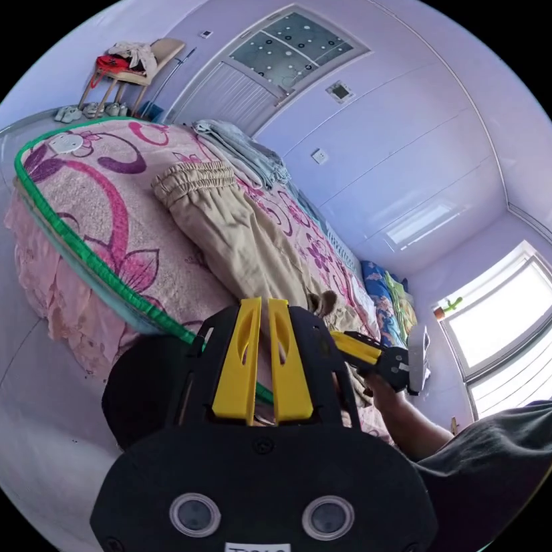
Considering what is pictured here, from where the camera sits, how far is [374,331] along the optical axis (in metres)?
0.995

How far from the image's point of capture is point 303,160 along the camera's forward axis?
1.641 meters

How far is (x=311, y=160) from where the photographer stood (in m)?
1.630

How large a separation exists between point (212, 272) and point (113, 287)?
153 millimetres

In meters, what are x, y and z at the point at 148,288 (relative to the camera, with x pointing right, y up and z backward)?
(-0.177, -0.013, -0.224)

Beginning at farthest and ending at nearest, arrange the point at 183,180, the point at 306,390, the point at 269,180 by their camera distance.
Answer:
the point at 269,180
the point at 183,180
the point at 306,390

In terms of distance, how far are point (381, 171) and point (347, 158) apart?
36.3 cm

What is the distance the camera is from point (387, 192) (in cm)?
165.5

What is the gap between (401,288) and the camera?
1781mm

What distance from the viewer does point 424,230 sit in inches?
69.48

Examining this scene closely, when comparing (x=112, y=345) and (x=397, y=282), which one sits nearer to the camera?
(x=112, y=345)

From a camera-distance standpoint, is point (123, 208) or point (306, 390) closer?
point (306, 390)

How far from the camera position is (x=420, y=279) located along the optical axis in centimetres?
194.1

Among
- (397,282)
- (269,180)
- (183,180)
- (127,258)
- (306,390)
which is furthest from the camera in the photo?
(397,282)

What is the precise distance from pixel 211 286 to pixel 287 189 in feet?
4.030

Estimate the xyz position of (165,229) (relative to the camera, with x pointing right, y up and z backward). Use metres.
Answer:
(-0.174, 0.078, -0.265)

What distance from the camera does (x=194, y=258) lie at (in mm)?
281

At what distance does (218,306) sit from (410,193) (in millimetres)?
2196

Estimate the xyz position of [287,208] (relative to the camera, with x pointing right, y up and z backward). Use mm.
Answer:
(58, 348, -938)

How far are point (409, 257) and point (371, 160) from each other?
121.0 cm

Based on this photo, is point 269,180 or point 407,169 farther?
point 407,169

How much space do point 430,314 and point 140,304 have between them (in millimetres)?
2375

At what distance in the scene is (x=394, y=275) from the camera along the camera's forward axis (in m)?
2.059
